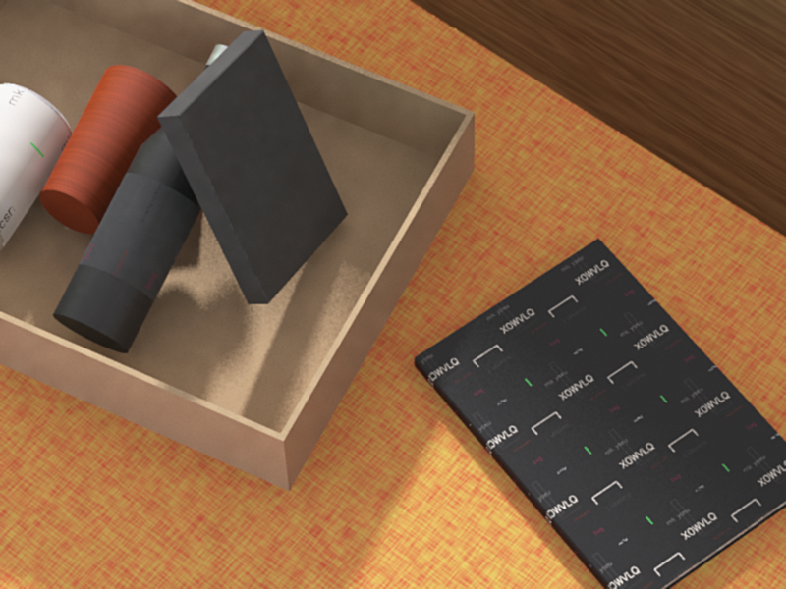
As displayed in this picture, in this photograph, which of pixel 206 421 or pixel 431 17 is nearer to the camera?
pixel 206 421

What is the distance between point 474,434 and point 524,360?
66mm

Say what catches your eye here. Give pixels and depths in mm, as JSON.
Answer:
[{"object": "bottle", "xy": [132, 247], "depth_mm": 1957}]

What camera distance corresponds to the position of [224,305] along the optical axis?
201.7 cm

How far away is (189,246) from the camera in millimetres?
2043

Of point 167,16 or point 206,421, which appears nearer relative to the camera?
point 206,421

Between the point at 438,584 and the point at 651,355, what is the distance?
0.23 metres

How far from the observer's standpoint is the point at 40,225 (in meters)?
2.06

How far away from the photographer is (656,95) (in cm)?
242.8

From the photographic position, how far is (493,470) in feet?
6.39

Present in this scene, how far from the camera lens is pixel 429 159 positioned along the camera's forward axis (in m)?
2.08

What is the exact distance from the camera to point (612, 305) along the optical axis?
2000 millimetres

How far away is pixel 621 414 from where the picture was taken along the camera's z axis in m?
1.95

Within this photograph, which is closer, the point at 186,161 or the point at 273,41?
the point at 186,161

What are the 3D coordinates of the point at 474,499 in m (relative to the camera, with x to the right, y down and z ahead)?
(0.057, 0.143, 1.935)

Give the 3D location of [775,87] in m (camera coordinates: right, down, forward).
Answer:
(0.317, -0.171, 2.295)

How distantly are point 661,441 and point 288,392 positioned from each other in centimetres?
26.8

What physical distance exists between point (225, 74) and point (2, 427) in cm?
29.9
